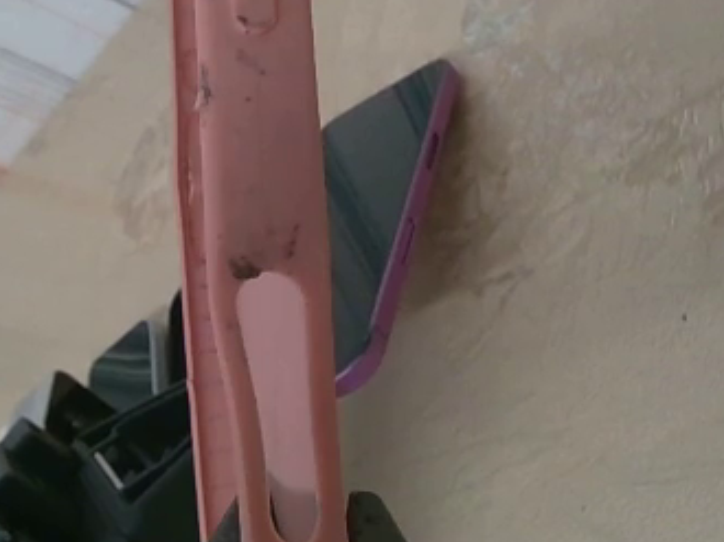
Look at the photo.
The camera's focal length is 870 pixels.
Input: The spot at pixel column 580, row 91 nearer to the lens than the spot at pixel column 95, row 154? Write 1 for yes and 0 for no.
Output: 1
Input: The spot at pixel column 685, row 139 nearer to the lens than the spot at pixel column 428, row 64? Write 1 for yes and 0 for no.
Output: 1
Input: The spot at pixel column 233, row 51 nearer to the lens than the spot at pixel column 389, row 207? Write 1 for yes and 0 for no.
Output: 1
